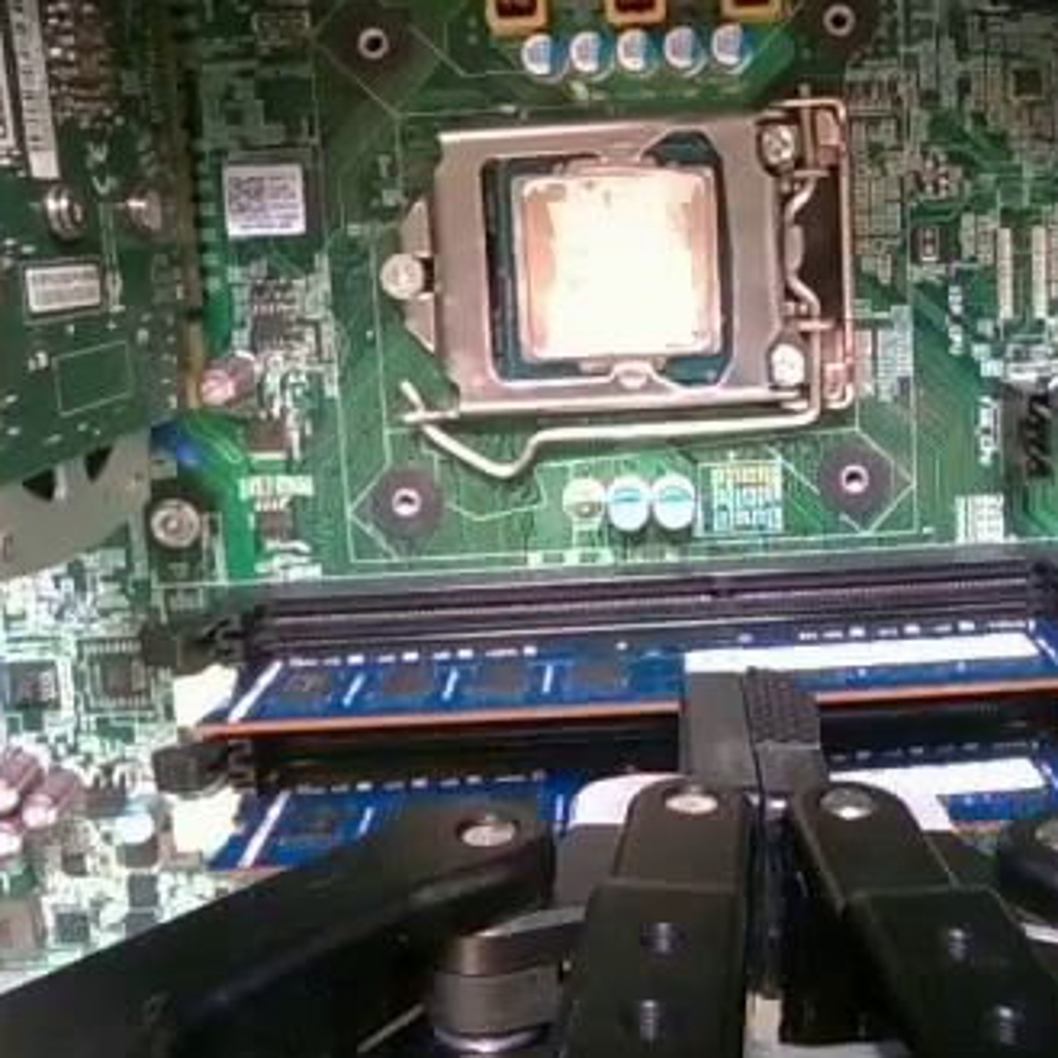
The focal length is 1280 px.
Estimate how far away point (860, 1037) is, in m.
0.096
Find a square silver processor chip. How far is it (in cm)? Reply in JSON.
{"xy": [615, 242], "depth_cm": 20.4}
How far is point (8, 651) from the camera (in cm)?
21.7
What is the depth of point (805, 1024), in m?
0.112
